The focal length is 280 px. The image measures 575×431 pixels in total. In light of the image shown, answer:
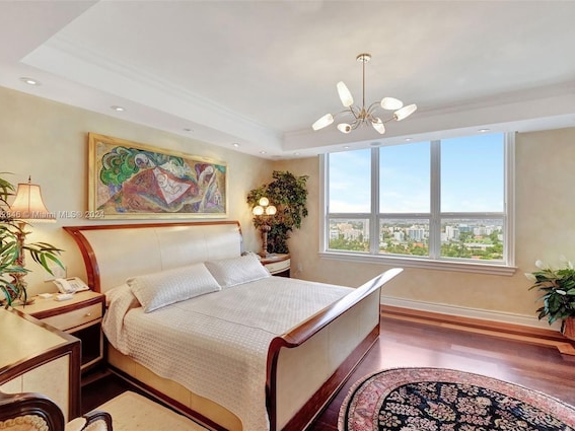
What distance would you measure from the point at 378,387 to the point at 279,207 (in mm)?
3274

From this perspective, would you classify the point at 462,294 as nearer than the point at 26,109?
No

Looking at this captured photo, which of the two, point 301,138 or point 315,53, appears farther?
point 301,138

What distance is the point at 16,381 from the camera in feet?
4.74

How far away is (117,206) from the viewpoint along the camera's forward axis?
310 centimetres

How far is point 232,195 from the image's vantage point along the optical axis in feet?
15.0

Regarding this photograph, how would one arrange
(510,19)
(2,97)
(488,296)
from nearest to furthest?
(510,19)
(2,97)
(488,296)

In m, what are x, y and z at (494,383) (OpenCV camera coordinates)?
(1.74, 1.41, 2.29)

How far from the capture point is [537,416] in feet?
6.29

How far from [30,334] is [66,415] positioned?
1.68ft

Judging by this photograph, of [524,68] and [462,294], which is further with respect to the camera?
[462,294]

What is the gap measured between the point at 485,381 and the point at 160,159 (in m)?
4.01

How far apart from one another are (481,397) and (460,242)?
227 cm

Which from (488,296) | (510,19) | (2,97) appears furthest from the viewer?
(488,296)

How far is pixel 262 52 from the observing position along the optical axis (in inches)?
89.9

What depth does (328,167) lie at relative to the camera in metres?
5.01

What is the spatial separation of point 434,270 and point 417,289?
386 millimetres

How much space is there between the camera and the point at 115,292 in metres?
2.62

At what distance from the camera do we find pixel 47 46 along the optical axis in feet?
6.92

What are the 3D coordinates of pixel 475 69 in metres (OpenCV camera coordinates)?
(1.69, -1.31, 2.46)

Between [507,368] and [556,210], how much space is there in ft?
6.72

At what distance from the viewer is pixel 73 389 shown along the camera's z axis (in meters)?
1.65

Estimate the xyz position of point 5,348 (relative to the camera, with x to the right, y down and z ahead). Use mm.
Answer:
(-1509, 713, 1580)
